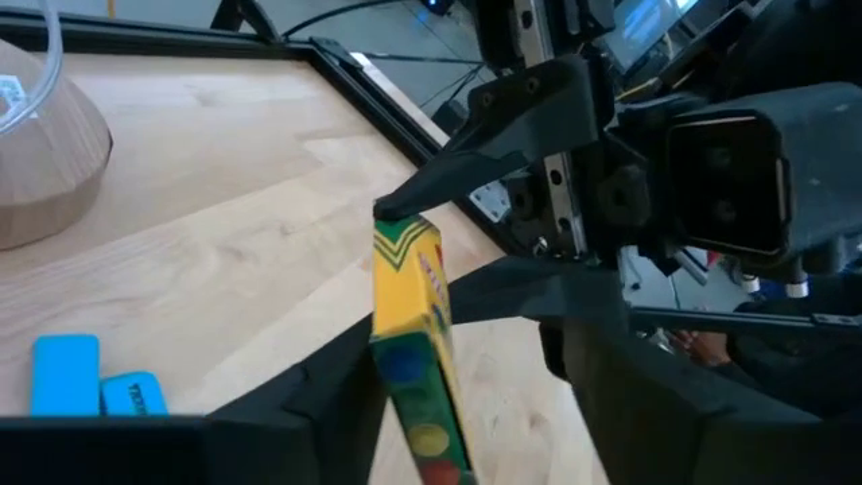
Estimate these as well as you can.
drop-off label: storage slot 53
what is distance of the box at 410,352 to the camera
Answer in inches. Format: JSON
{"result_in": 3.0}

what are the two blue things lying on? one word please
table

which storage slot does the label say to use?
the label says to use storage slot 53.

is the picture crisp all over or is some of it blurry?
some of it is blurry, especially the dark parts close to the camera.

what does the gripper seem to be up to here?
holding a yellow and green box

